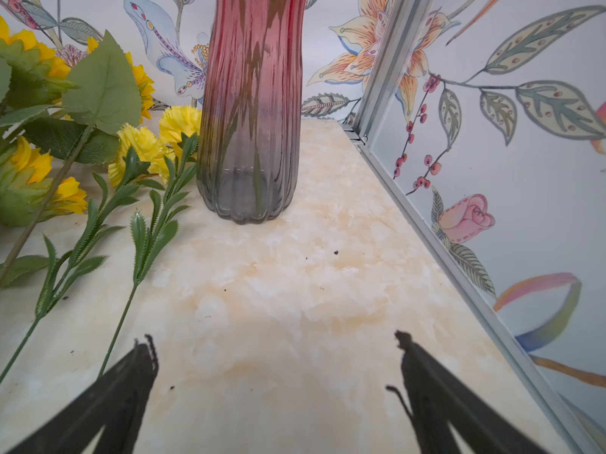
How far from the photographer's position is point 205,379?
0.161 m

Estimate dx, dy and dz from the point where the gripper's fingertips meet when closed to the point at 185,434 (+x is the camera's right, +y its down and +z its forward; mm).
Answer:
(-58, 63, 45)

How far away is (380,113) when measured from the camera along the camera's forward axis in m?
0.475

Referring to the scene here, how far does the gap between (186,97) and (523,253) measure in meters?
0.487

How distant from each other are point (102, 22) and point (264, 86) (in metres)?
0.309

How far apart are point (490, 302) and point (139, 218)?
387 mm

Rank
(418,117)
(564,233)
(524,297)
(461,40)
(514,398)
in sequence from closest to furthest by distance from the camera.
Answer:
(514,398) → (564,233) → (524,297) → (461,40) → (418,117)

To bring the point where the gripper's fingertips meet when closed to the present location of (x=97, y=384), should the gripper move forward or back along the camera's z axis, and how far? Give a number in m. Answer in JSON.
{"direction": "back", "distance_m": 0.026}

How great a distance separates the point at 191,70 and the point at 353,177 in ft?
0.949

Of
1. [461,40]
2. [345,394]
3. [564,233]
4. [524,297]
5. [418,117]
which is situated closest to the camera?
[345,394]

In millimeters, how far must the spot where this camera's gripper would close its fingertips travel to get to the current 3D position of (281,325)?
103

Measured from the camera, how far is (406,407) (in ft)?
0.595

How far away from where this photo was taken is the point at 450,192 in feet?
1.209

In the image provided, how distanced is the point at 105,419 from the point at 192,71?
0.425 metres

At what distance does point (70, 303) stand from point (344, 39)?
467 millimetres

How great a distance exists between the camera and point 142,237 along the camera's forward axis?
7.52 inches

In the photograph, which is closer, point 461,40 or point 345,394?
point 345,394

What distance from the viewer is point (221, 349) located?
175 millimetres

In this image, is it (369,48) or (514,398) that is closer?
(514,398)

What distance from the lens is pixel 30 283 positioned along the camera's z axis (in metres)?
0.167

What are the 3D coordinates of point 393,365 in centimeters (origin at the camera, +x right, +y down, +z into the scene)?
(6.5, 9.4, 19.8)

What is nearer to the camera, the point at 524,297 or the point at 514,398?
the point at 514,398

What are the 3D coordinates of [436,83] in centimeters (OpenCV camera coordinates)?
(18.4, -18.9, 37.2)

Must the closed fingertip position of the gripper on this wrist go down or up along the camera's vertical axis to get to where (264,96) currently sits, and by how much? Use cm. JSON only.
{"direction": "up", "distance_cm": 14.0}

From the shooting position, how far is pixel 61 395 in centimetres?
13.6

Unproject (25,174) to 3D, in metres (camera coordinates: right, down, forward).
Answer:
(-0.210, -0.037, 0.168)

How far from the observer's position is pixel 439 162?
37.5cm
